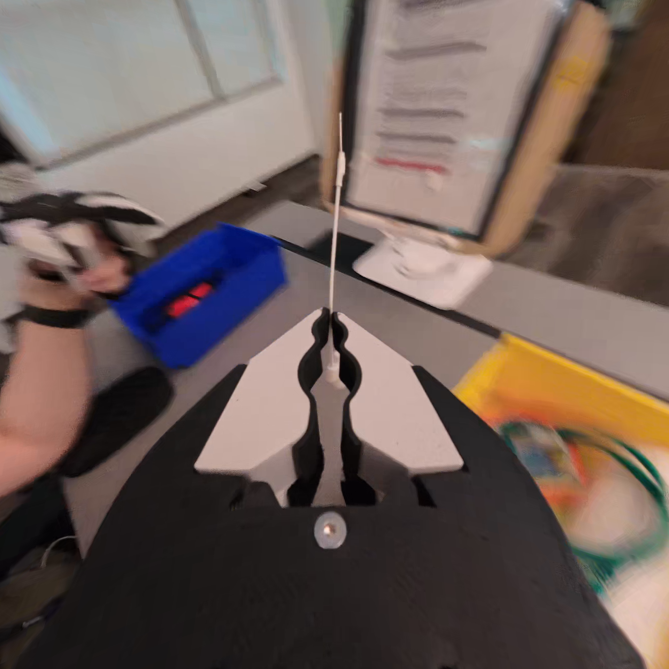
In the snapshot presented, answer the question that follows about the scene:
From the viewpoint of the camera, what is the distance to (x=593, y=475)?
0.850 feet

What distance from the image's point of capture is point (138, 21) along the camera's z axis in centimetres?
202.0

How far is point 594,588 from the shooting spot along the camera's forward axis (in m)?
0.20

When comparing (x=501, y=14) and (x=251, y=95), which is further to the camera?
(x=251, y=95)

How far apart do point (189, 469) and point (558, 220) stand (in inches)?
89.36

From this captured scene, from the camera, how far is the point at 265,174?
309.1 centimetres

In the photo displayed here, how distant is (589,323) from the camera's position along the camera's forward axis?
416 millimetres

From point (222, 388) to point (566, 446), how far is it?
34.2 cm

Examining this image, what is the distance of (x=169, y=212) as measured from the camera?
8.562 ft

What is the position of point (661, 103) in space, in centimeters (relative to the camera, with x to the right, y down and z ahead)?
(189.1, -133.3, 162.1)

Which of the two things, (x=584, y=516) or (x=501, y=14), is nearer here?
(x=584, y=516)

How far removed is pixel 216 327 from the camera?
516 millimetres

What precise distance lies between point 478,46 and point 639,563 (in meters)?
0.48

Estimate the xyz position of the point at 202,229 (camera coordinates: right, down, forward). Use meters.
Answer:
(-1.230, -0.980, 2.617)

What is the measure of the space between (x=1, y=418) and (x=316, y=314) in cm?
51.7

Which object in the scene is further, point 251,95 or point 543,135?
point 251,95

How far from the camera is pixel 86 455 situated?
16.30 inches

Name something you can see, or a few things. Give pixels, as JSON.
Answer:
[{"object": "rod", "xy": [335, 250]}, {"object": "blue bin", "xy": [202, 289]}]
